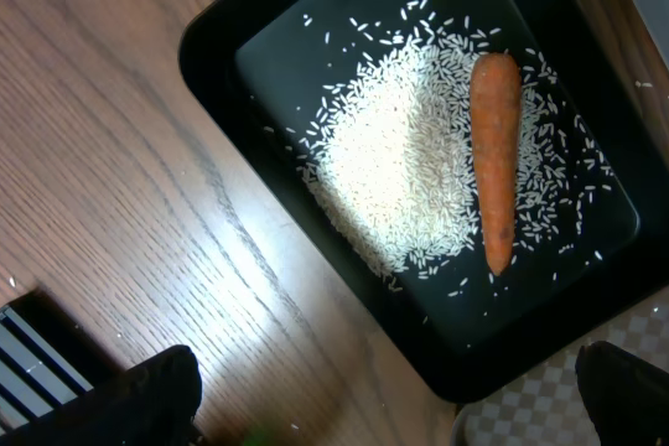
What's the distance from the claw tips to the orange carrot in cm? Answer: Approximately 16.6 centimetres.
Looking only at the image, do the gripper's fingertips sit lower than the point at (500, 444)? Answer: No.
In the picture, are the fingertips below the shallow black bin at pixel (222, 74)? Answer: Yes.
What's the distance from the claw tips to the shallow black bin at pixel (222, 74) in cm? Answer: Approximately 20.8 centimetres.
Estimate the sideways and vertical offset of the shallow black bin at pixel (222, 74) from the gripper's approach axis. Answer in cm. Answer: Left: 9.6 centimetres; up: 4.7 centimetres.
